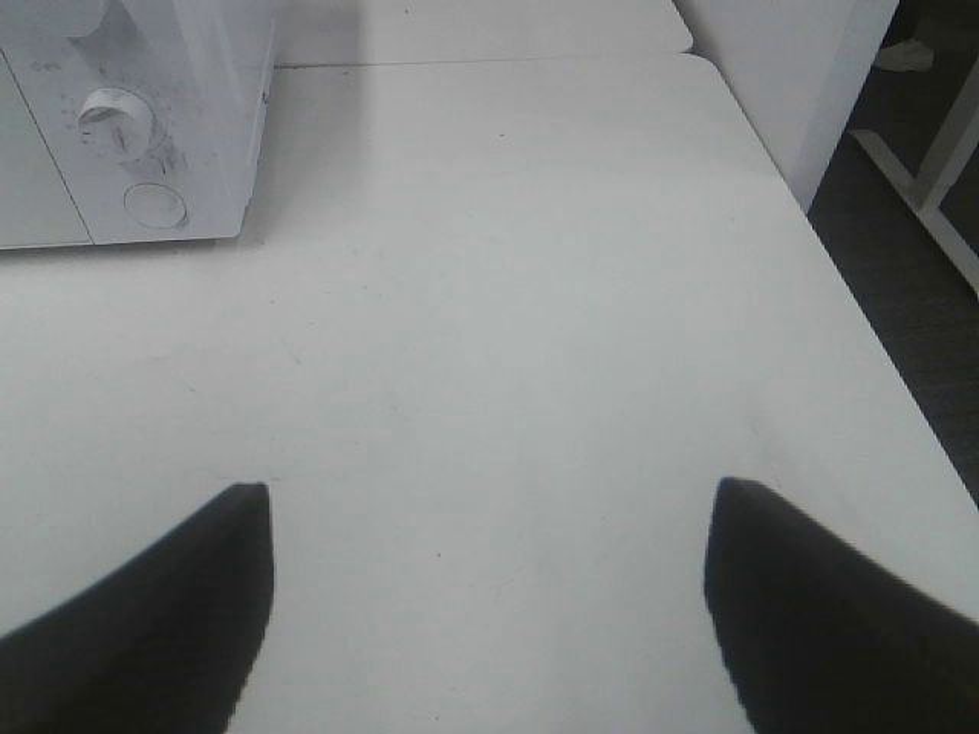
The arm's lateral step to align the jaws with the round button is 20.1 cm left.
The forward offset of the round button from the gripper's fingertips along the gripper's axis is 37.9 cm.
